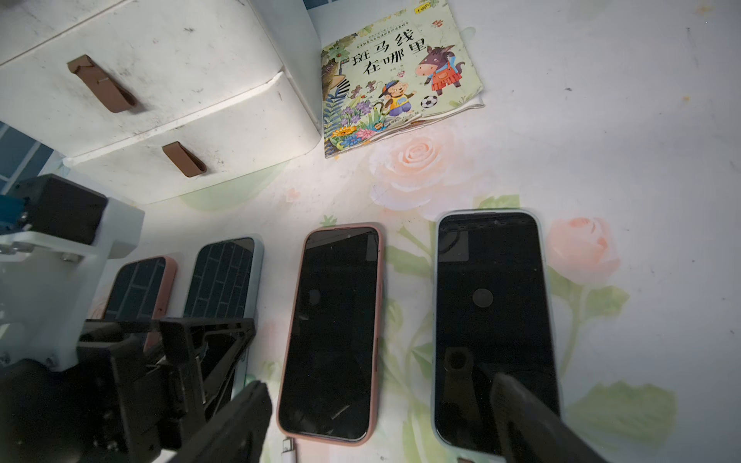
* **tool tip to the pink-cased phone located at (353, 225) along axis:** 6 inches.
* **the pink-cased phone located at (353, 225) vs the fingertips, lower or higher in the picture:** Higher.
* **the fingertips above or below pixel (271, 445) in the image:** Above.
